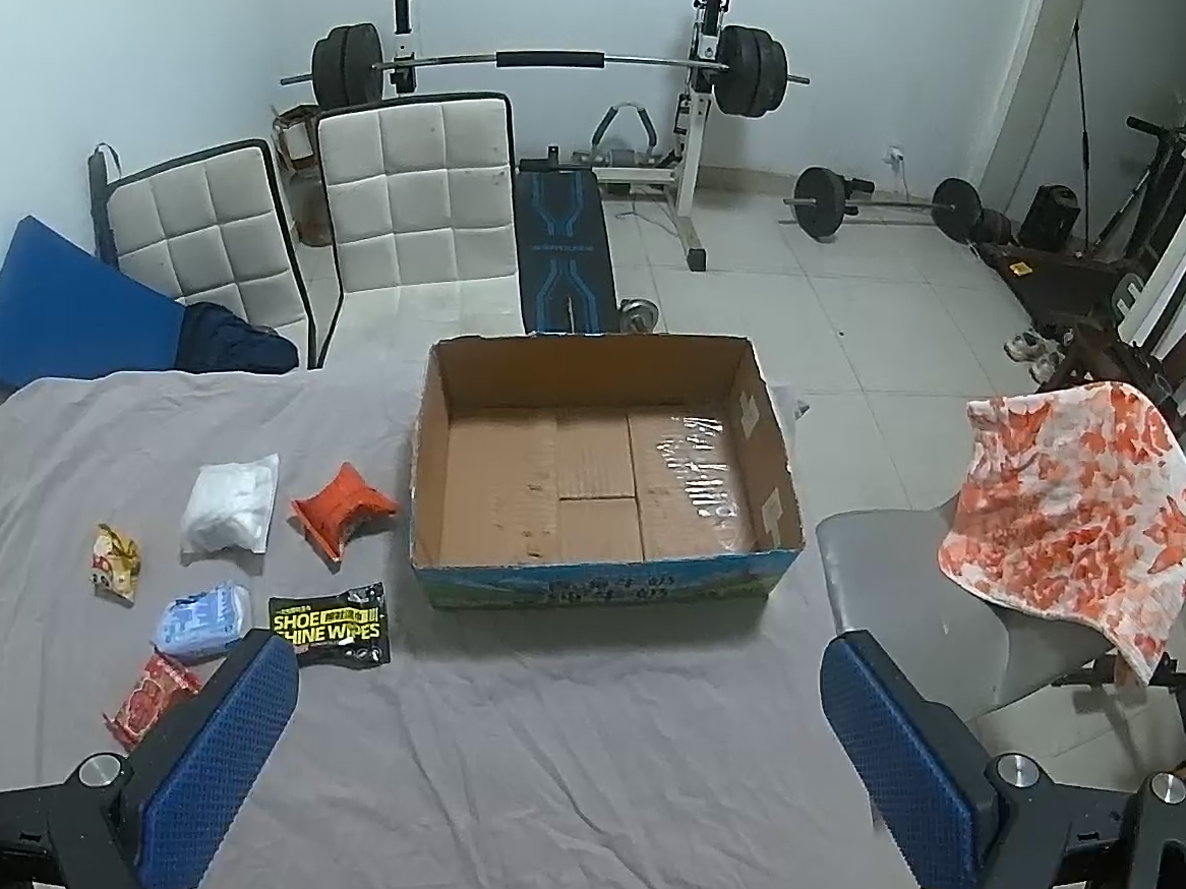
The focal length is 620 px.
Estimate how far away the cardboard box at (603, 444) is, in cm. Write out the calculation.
True size ≈ 25.9 cm
Opposite edges: (601, 336), (608, 601)
Size in the image = √((608 - 601)² + (601 - 336)²) = 265 px
Depth = focal length × true size / size in the image = 620 × 25.9 / 265 = 60.6 cm
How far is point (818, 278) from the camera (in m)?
1.989
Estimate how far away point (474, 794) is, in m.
0.458
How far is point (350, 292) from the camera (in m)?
1.211
